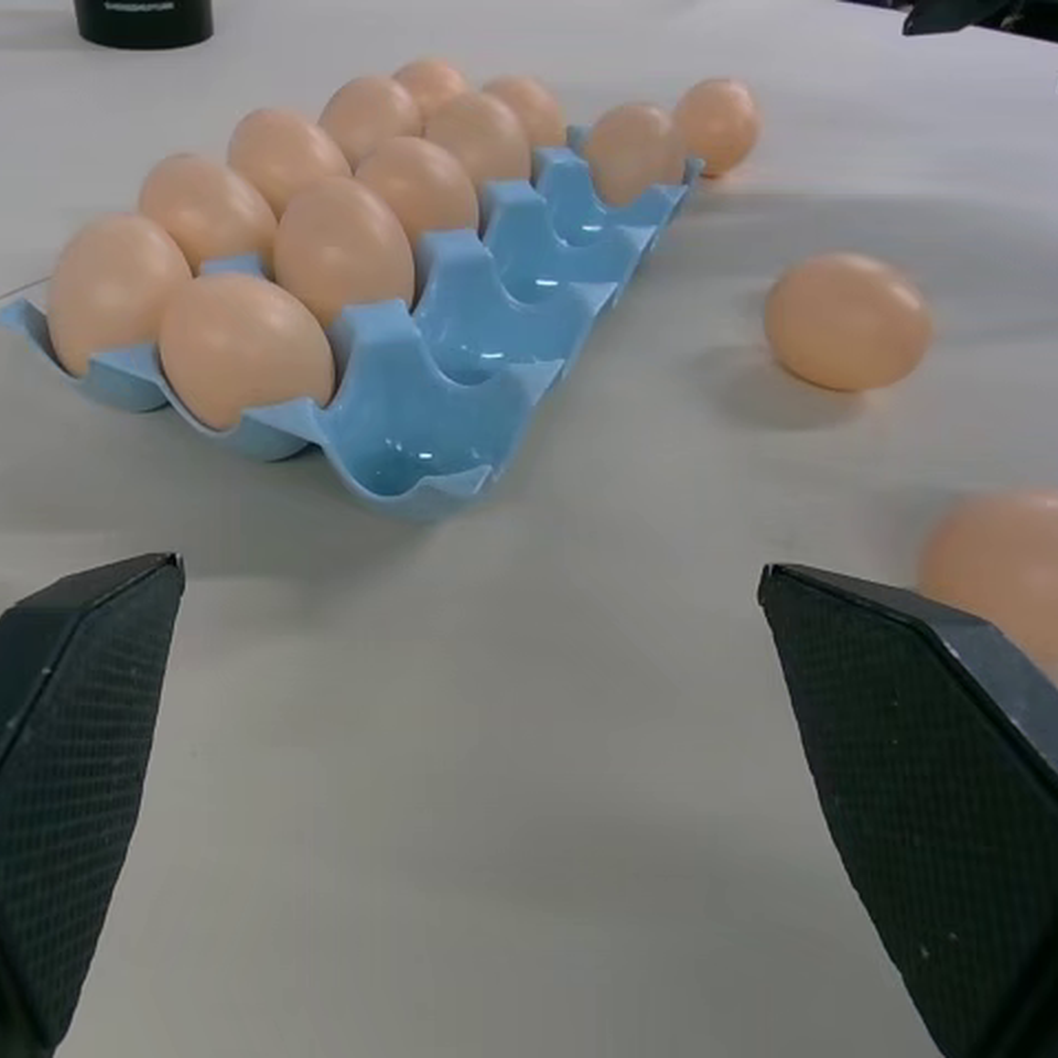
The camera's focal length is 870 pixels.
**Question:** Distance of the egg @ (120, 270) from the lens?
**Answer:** I'd say 222 millimeters.

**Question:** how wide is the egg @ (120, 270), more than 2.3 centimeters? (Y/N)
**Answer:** Y

